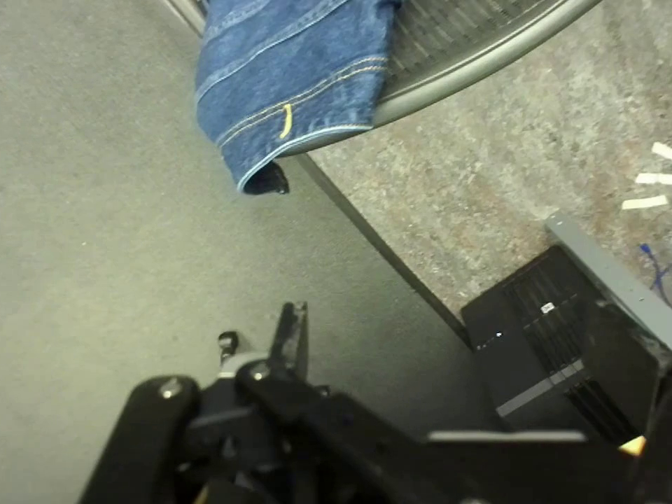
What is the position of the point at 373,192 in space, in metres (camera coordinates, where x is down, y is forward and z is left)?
(-0.160, 1.381, -0.101)

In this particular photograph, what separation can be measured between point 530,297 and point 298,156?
0.697 metres

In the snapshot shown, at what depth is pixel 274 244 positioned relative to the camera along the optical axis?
1.433 m

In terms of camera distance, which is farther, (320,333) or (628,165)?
(320,333)

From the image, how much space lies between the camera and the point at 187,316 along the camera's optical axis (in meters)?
1.533

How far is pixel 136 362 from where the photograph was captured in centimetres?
160.6

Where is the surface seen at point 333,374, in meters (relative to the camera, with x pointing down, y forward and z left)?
(0.380, 1.586, 0.008)

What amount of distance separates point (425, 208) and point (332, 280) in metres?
0.331

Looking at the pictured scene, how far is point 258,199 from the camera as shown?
1.384 meters

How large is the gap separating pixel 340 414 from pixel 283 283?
1.394 meters

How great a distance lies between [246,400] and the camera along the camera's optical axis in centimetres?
11.1

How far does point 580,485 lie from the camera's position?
8.3 cm

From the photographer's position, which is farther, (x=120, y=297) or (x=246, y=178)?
(x=120, y=297)

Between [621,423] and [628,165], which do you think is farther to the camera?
[628,165]

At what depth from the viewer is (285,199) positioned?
4.533 ft

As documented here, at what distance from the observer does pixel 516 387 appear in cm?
113.2

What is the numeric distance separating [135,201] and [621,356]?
4.660ft

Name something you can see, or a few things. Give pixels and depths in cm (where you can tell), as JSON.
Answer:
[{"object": "jacket", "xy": [300, 85]}, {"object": "black cabinet", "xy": [525, 308], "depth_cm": 129.9}]
